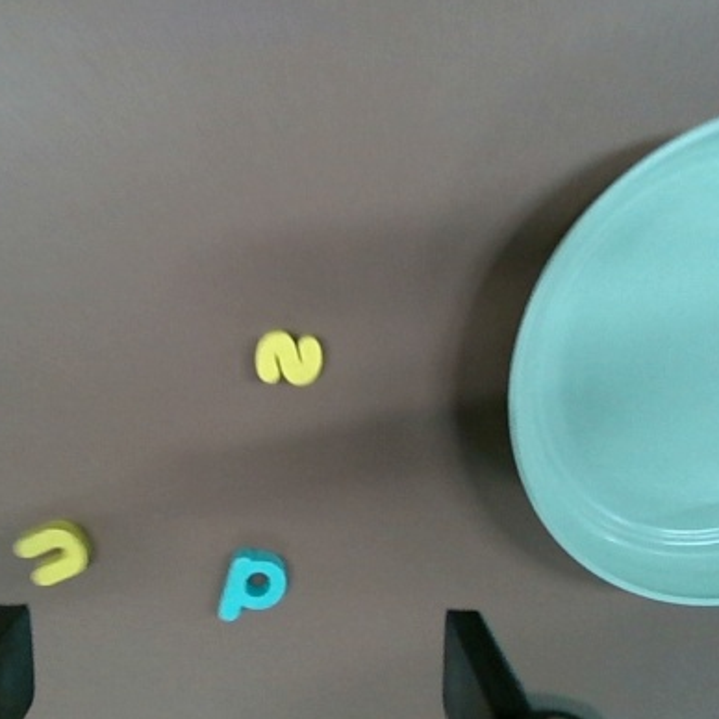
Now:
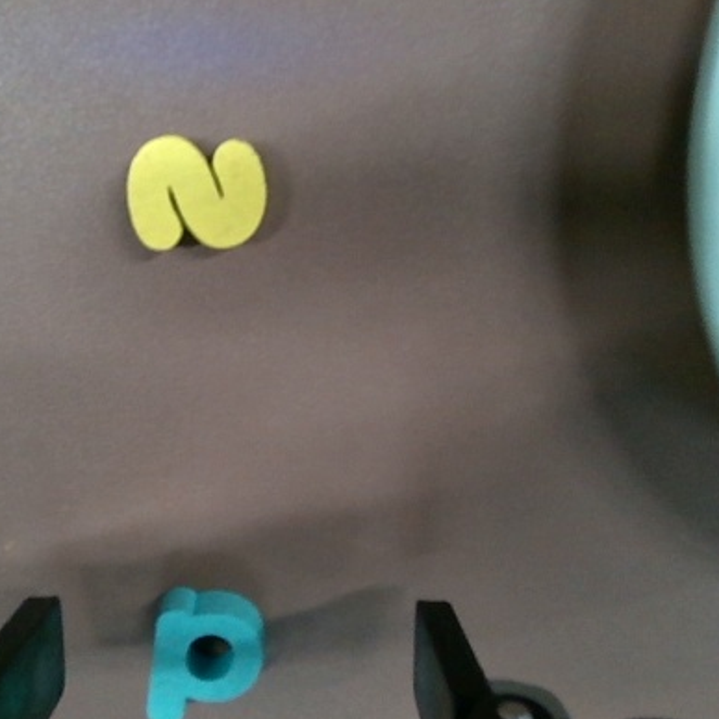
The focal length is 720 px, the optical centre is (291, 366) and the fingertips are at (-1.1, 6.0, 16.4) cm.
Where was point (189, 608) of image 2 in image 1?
[249, 557]
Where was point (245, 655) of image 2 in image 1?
[276, 584]
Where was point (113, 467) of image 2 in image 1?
[220, 481]
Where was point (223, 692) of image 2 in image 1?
[262, 604]
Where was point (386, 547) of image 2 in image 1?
[356, 536]
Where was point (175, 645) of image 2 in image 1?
[239, 576]
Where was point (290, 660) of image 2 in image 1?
[298, 590]
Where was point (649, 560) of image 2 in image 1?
[483, 553]
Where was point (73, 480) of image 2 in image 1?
[197, 486]
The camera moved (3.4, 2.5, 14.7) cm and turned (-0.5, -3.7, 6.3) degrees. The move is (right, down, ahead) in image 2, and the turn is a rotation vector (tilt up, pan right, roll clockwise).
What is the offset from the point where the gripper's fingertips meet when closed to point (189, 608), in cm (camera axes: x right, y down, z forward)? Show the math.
Match in image 1: (249, 557)
Lens distortion: small
Without the rotation = (249, 557) rotated by (0.5, 3.7, -6.3) degrees = (316, 551)
Parallax in x = 316 − 189 = 127 px
Pixels from centre = 316 − 291 = 25 px
Depth = (focal length × move right − pixels from centre × move ahead) ÷ parallax = (720 × 3.4 − 25 × 14.7) ÷ 127 = (2448 − 367.5) ÷ 127 = 2080.5 ÷ 127 = 16.4 cm
Right of the camera = (x − centre x) × depth ÷ focal length = (189 − 291) × 16.4 ÷ 720 = -2.3 cm
Down from the camera = (y − centre y) × depth ÷ focal length = (608 − 366) × 16.4 ÷ 720 = 5.5 cm
Offset = (right, down, depth) − fingertips = (-2.3, 5.5, 16.4) − (-1.1, 6.0, 16.4) = (-1.2, -0.5, 0.0) cm
If I closed now, would that point be between the fingertips? yes
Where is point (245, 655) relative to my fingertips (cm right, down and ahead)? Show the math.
Match in image 1: (276, 584)
Lens distortion: small
Without the rotation = (276, 584) rotated by (0.5, 3.7, -6.3) degrees = (346, 575)
Parallax in x = 346 − 245 = 101 px
Pixels from centre = 346 − 291 = 55 px
Depth = (focal length × move right − pixels from centre × move ahead) ÷ parallax = (720 × 3.4 − 55 × 14.7) ÷ 101 = (2448 − 808.5) ÷ 101 = 1639.5 ÷ 101 = 16.2 cm
Right of the camera = (x − centre x) × depth ÷ focal length = (245 − 291) × 16.2 ÷ 720 = -1.0 cm
Down from the camera = (y − centre y) × depth ÷ focal length = (655 − 366) × 16.2 ÷ 720 = 6.5 cm
Offset = (right, down, depth) − fingertips = (-1.0, 6.5, 16.2) − (-1.1, 6.0, 16.4) = (0.1, 0.5, -0.2) cm
If I closed now, would that point be between the fingertips? yes
